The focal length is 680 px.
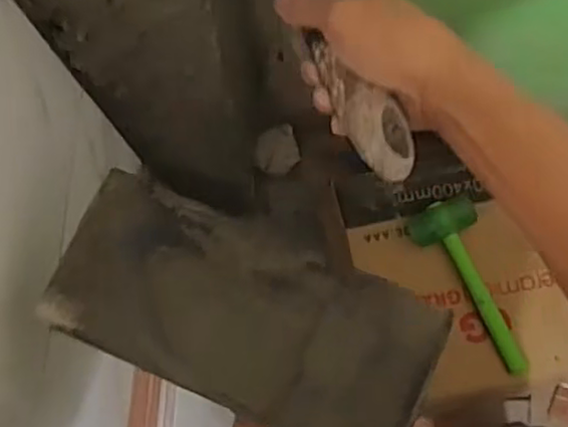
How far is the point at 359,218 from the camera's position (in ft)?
3.979

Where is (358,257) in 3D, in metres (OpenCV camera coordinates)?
(0.132, 0.078, 1.196)

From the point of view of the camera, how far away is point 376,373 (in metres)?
0.536

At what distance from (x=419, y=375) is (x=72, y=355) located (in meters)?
0.388

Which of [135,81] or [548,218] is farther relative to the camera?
[135,81]

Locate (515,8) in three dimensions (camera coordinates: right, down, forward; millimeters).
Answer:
(309, -274, 910)

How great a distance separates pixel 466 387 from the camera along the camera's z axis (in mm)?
1164

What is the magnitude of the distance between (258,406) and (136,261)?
0.475ft

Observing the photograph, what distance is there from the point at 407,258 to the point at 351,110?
2.635ft

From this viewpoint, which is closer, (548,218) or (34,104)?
(548,218)

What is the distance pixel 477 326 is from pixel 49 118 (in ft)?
2.684

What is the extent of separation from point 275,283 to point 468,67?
23.0 centimetres

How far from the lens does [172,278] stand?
52.8 cm

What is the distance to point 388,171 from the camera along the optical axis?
0.403m

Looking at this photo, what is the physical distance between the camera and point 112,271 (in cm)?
52.3

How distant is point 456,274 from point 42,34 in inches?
32.05

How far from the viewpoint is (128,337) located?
0.523 metres

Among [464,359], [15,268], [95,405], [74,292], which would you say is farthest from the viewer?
[464,359]

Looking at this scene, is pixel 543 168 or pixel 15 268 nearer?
pixel 543 168

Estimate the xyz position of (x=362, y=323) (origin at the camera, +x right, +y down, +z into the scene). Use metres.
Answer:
(0.064, 0.089, 0.550)

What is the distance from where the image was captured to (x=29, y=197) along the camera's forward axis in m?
0.593

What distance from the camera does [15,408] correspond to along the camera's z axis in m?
0.586

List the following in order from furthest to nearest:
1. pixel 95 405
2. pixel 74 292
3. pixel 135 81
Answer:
pixel 95 405
pixel 135 81
pixel 74 292
